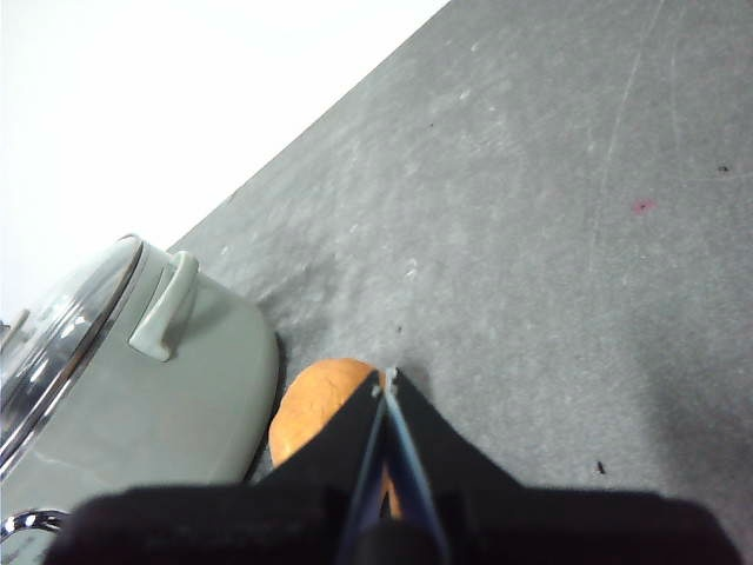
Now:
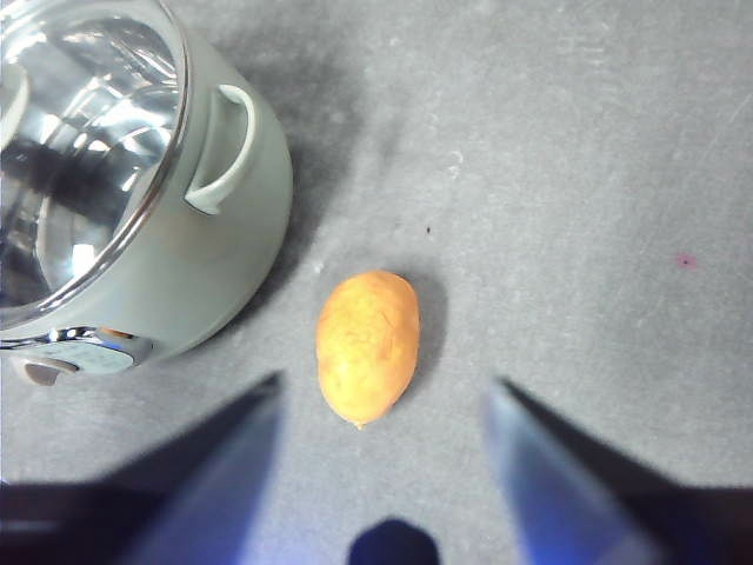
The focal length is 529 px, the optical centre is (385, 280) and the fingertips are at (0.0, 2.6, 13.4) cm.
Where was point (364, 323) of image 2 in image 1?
[306, 395]
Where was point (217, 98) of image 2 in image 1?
[166, 270]
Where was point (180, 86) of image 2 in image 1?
[129, 263]
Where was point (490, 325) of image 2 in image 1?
[474, 374]
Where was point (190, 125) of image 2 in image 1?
[137, 284]
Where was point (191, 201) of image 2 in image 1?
[134, 345]
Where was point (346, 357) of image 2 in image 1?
[288, 436]
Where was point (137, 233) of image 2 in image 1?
[67, 393]
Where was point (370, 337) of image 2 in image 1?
[313, 405]
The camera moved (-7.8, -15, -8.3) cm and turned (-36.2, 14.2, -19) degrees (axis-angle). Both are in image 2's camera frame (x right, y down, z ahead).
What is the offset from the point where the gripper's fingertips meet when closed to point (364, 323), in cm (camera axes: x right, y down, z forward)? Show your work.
Same point in image 1: (306, 395)
Lens distortion: small
Corrected for the turn = (306, 395) rotated by (36.2, -14.2, 19) degrees = (171, -21)
Shift in y = -21 - 323 = -344 px
Pixels from centre = -21 - 280 = -301 px
Depth = (focal length * move down - pixels from centre * move ahead) / shift = (529 * (-15) - (-301) * (-8.3)) / (-344) = (-7935 - 2498.3) / (-344) = -10433.3 / (-344) = 30.3 cm
Right of the camera = (x - centre x) * depth / focal length = (364 - 385) * 30.3 / 529 = -1.2 cm
Down from the camera = (y - centre y) * depth / focal length = (323 - 280) * 30.3 / 529 = 2.5 cm
From the fingertips = (right, down, depth) - fingertips = (-1.2, 2.5, 30.3) - (0.0, 2.6, 13.4) = (-1.2, -0.1, 16.9) cm
Would closing now pinch that exact spot? no
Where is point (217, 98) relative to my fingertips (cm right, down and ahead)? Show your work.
Same point in image 1: (166, 270)
Lens distortion: small
Corrected for the turn = (166, 270) rotated by (36.2, -14.2, 19) degrees = (-29, -319)
Shift in y = -319 - 98 = -417 px
Pixels from centre = -319 - 280 = -599 px
Depth = (focal length * move down - pixels from centre * move ahead) / shift = (529 * (-15) - (-599) * (-8.3)) / (-417) = (-7935 - 4971.7) / (-417) = -12906.7 / (-417) = 31.0 cm
Right of the camera = (x - centre x) * depth / focal length = (217 - 385) * 31.0 / 529 = -9.8 cm
Down from the camera = (y - centre y) * depth / focal length = (98 - 280) * 31.0 / 529 = -10.7 cm
From the fingertips = (right, down, depth) - fingertips = (-9.8, -10.7, 31.0) - (0.0, 2.6, 13.4) = (-9.8, -13.3, 17.6) cm
Would closing now pinch that exact spot? no
